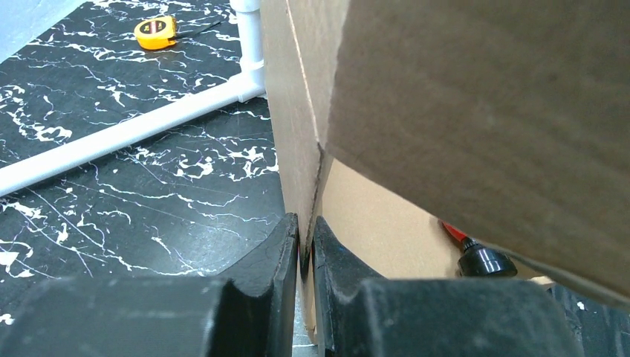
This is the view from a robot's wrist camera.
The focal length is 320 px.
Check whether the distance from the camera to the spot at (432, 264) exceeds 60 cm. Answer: no
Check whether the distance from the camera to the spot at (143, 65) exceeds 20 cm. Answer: yes
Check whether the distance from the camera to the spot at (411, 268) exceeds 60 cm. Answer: no
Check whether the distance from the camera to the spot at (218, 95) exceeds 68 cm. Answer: no
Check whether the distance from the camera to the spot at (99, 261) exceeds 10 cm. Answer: yes
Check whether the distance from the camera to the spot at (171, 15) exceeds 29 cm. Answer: yes
